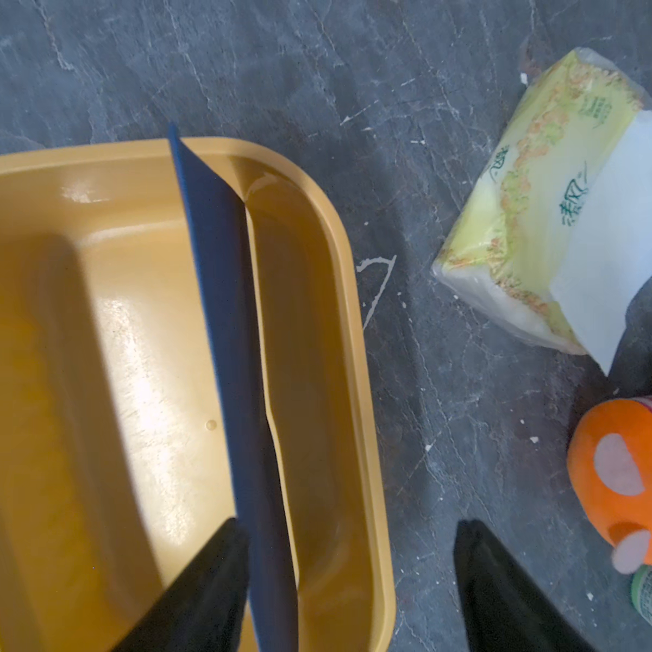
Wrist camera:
Tell me the sideways distance I'd have to cover to line up with the tissue pack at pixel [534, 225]. Use inches. 3.3 inches right.
Looking down the gripper's axis, how far ahead of the tips is the tissue pack? Use inches. 4.8 inches.
you need to point at the tissue pack - up or down in your camera picture? Up.
